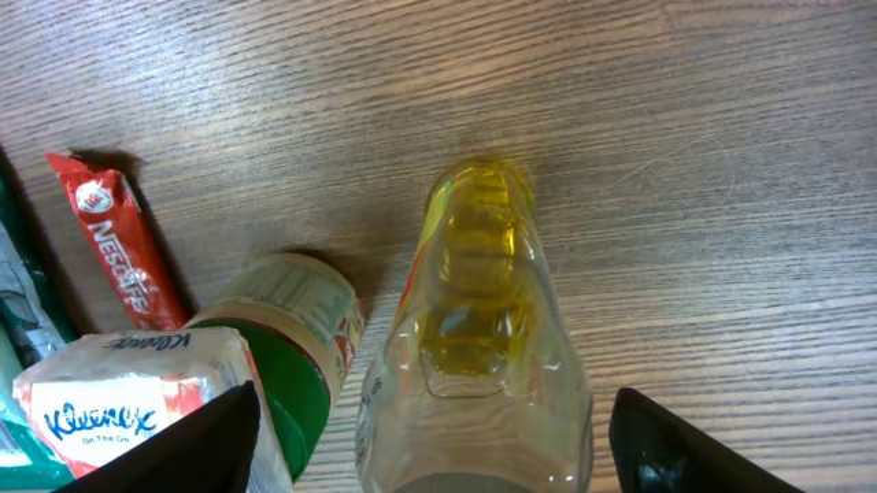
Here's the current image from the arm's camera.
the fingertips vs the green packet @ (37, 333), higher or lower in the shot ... lower
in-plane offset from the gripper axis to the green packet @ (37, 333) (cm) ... left by 20.8; down by 6.6
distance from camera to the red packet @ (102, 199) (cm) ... 19.9
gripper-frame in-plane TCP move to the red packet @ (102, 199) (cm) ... left by 15.1; up by 0.7
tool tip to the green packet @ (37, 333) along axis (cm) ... 11.7
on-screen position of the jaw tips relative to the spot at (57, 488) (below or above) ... above
